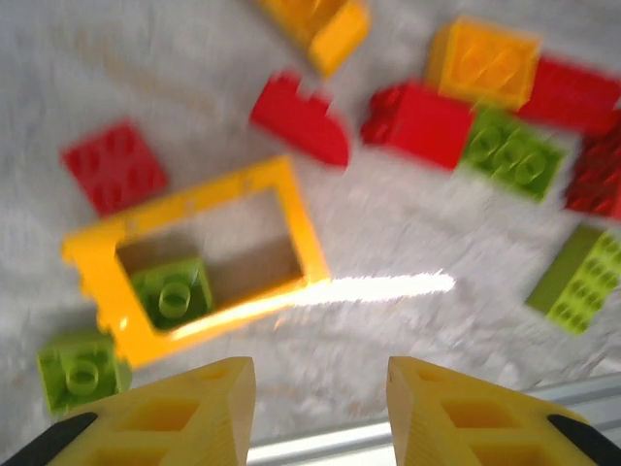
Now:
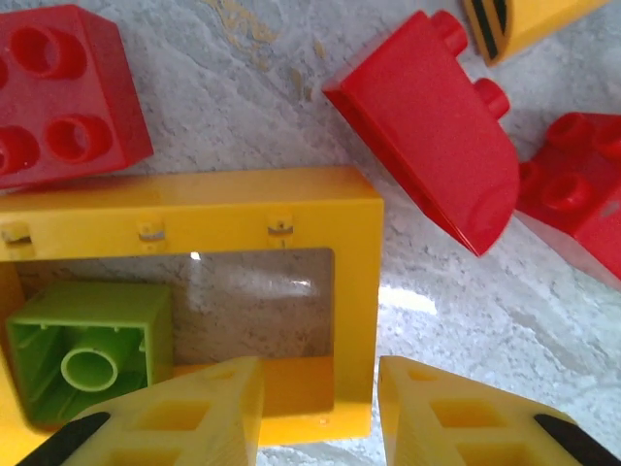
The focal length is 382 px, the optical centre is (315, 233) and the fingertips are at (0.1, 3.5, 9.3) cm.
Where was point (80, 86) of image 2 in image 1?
[134, 154]
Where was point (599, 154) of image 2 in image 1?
[389, 105]
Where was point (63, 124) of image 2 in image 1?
[131, 172]
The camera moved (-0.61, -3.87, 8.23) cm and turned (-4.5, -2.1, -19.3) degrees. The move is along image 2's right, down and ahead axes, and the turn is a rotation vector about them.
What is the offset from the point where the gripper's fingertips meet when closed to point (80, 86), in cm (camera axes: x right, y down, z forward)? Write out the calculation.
Same point in image 1: (134, 154)
Lens distortion: small
Without the rotation = (134, 154) rotated by (4.5, 2.1, 19.3) degrees = (188, 70)
Disparity in x = 188 − 80 = 108 px
Pixels from centre = 188 − 315 = -127 px
Depth = (focal length × move right − pixels from centre × move ahead) / disparity = (382 × (-0.61) − (-127) × 8.23) / 108 = (-233.02 − (-1045.21)) / 108 = 812.19 / 108 = 7.5 cm
Right of the camera = (x − centre x) × depth / focal length = (80 − 315) × 7.5 / 382 = -4.6 cm
Down from the camera = (y − centre y) × depth / focal length = (86 − 233) × 7.5 / 382 = -2.9 cm
Offset = (right, down, depth) − fingertips = (-4.6, -2.9, 7.5) − (0.1, 3.5, 9.3) = (-4.7, -6.4, -1.8) cm
Is that point where the fingertips would close? no
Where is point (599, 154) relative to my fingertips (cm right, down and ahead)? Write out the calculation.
Same point in image 1: (389, 105)
Lens distortion: small
Without the rotation = (389, 105) rotated by (4.5, 2.1, 19.3) degrees = (450, 105)
Disparity in x = 450 − 599 = -149 px
Pixels from centre = 450 − 315 = 135 px
Depth = (focal length × move right − pixels from centre × move ahead) / disparity = (382 × (-0.61) − 135 × 8.23) / (-149) = (-233.02 − 1111.05) / (-149) = -1344.07 / (-149) = 9.0 cm
Right of the camera = (x − centre x) × depth / focal length = (599 − 315) × 9.0 / 382 = 6.7 cm
Down from the camera = (y − centre y) × depth / focal length = (154 − 233) × 9.0 / 382 = -1.9 cm
Offset = (right, down, depth) − fingertips = (6.7, -1.9, 9.0) − (0.1, 3.5, 9.3) = (6.6, -5.4, -0.3) cm
Is that point where the fingertips would close? no
